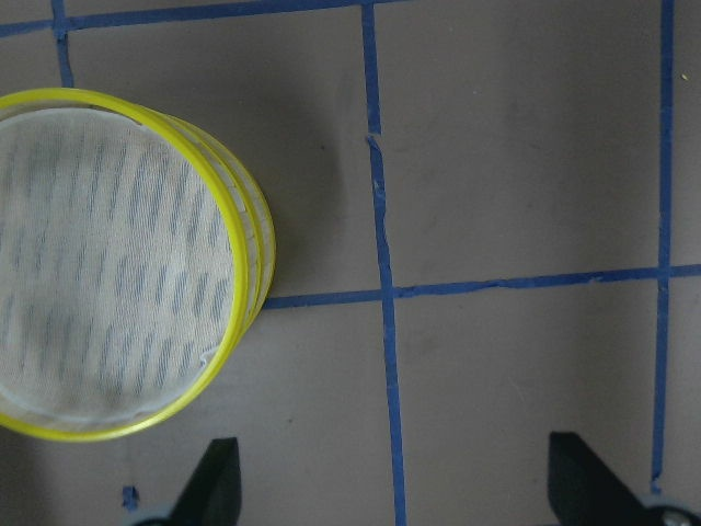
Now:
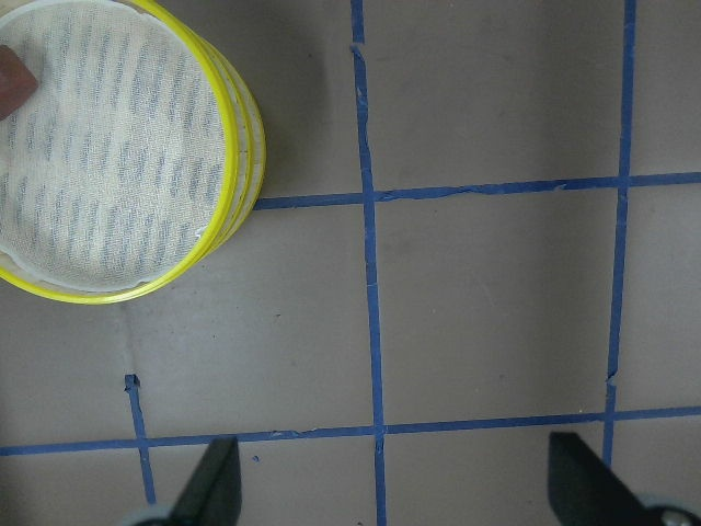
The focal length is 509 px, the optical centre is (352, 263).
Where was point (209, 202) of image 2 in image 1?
[216, 319]
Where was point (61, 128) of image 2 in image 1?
[52, 244]
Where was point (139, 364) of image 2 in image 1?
[138, 475]
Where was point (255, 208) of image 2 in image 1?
[264, 307]
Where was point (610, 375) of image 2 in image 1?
[654, 477]
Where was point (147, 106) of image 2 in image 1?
[146, 219]
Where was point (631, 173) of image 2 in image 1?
[672, 263]
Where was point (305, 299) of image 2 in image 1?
[319, 403]
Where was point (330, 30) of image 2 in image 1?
[343, 119]
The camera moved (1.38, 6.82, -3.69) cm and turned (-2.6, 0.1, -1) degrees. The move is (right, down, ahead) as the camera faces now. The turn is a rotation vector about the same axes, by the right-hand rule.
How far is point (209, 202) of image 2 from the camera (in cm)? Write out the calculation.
In image 1: (216, 319)
Lens distortion: small
Without the rotation = (216, 319) rotated by (2.6, -0.1, 1) degrees = (215, 293)
Disparity in y = 293 - 202 = 91 px
Pixels from centre = 293 - 263 = 30 px
Depth = (focal length · move down - pixels from centre · move ahead) / disparity = (509 · 6.82 - 30 · (-3.69)) / 91 = (3471.38 - (-110.7)) / 91 = 3582.08 / 91 = 39.4 cm
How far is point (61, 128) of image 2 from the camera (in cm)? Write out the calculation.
In image 1: (52, 244)
Lens distortion: small
Without the rotation = (52, 244) rotated by (2.6, -0.1, 1) degrees = (50, 216)
Disparity in y = 216 - 128 = 88 px
Pixels from centre = 216 - 263 = -47 px
Depth = (focal length · move down - pixels from centre · move ahead) / disparity = (509 · 6.82 - (-47) · (-3.69)) / 88 = (3471.38 - 173.43) / 88 = 3297.95 / 88 = 37.5 cm
